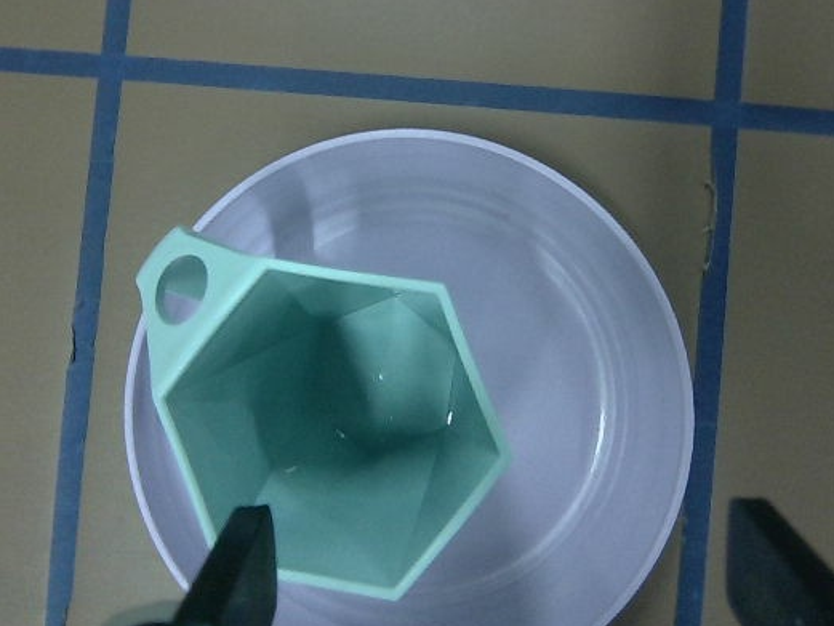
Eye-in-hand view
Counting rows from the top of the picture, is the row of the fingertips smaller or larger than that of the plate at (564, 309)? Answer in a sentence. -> The row number is larger for the fingertips.
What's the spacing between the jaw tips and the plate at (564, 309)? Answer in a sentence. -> The distance separating the plate at (564, 309) from the fingertips is 0.126 meters.
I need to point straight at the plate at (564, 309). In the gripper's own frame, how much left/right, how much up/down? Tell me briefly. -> The gripper should go 0.034 meters right and 0.023 meters up.
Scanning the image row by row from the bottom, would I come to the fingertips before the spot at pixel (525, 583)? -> No.
